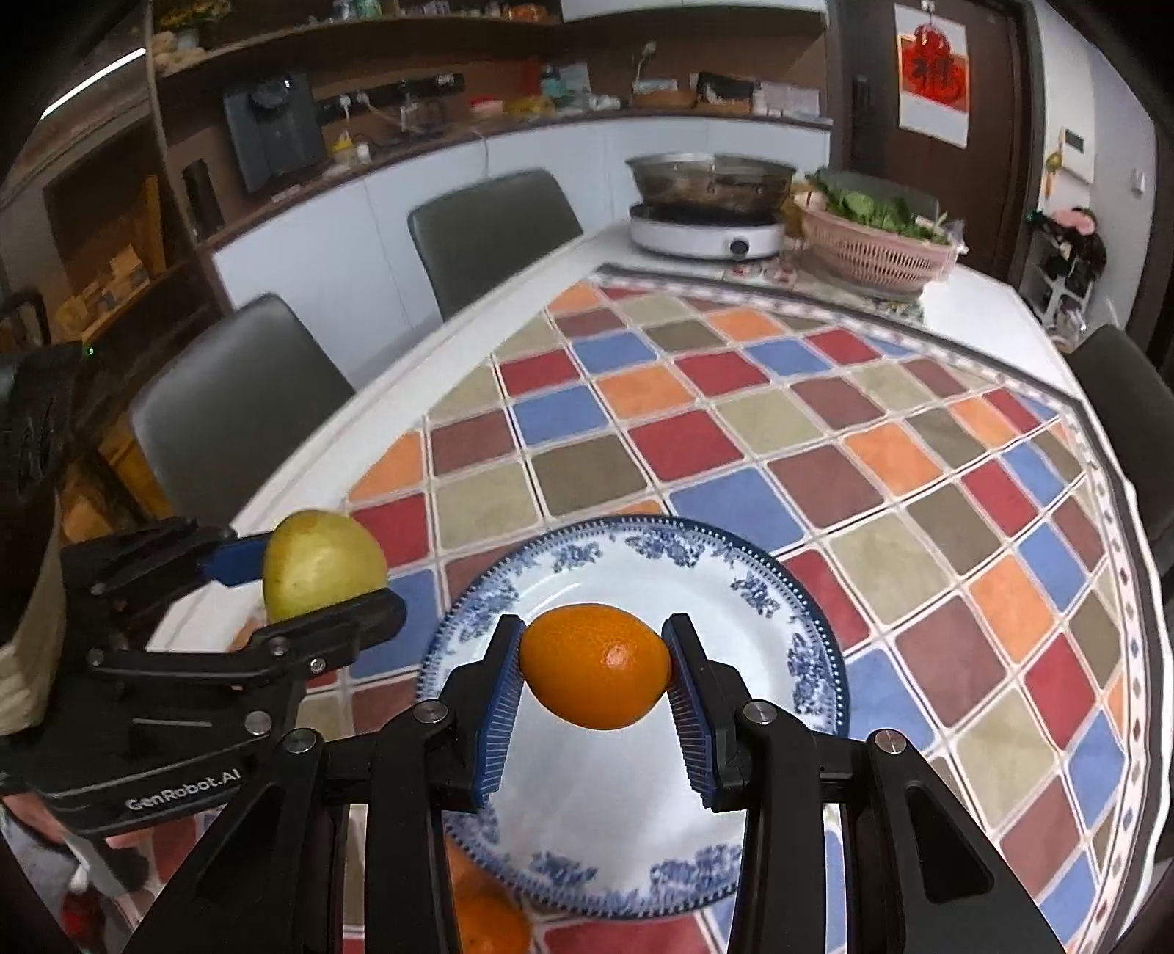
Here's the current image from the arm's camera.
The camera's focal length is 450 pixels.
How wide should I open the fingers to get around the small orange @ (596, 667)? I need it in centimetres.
3.5 cm
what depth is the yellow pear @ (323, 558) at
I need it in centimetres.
12.3 cm
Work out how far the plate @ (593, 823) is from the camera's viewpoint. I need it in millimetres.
169 mm
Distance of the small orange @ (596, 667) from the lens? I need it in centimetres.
9.5 cm
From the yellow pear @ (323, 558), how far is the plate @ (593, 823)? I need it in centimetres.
15.9 cm
